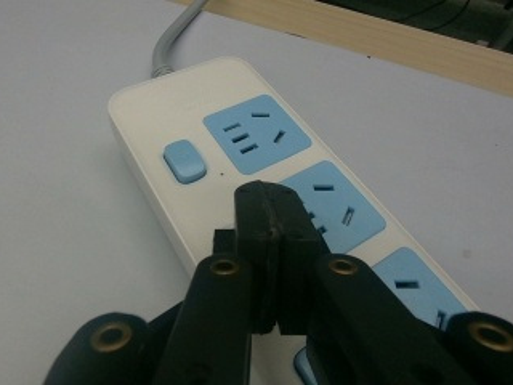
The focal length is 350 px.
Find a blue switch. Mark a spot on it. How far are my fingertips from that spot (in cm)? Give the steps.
Where the fingertips would meet: at (259, 212), depth ≈ 11.2 cm
Blue switch: at (183, 159), depth ≈ 12.9 cm
Ahead = object depth − fingertip depth = 12.9 − 11.2 = 1.7 cm
Right of the fingertips ≈ -2.7 cm
Down from the fingertips ≈ -1.9 cm
Straight-line distance = √(ahead² + right² + down²) = √(1.7² + (-2.7)² + (-1.9)²) = 3.7 cm
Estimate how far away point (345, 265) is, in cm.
7.1
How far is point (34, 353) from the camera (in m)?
0.119
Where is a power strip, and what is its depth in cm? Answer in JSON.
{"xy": [212, 133], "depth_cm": 13.9}
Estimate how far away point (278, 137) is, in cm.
14.0
